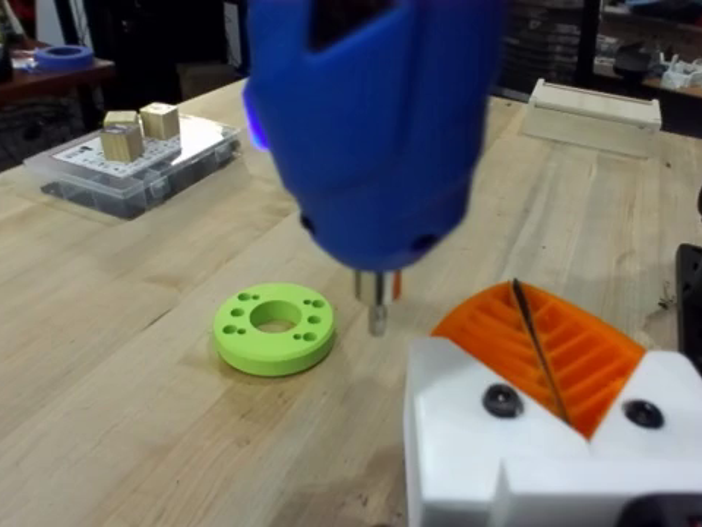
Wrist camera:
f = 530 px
The range from the camera to the green disc at pixel x=274, y=327 is 40.4 cm.
Measured from the camera, pixel x=674, y=68 is 167.1 cm away.
The distance from the camera to pixel x=417, y=47 is 7.5 cm.
The estimated depth of pixel x=189, y=347 from the camera is 39.2 cm.
The difference in camera distance, pixel x=607, y=253 minus pixel x=119, y=436, is 19.6 cm.
The extra depth of pixel x=157, y=333 over pixel x=399, y=111 is 32.3 cm.
The segment joining pixel x=674, y=68 and the green disc at pixel x=274, y=327 has a length of 181.8 cm.
